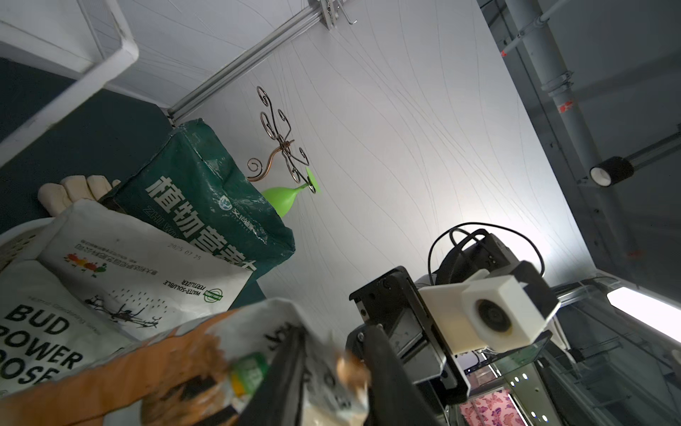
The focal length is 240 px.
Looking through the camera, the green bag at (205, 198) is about 28.5 cm away.
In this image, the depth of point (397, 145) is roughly 73.0 cm.
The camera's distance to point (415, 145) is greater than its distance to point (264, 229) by 37.6 cm.
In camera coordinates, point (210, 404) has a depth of 8.2 cm.
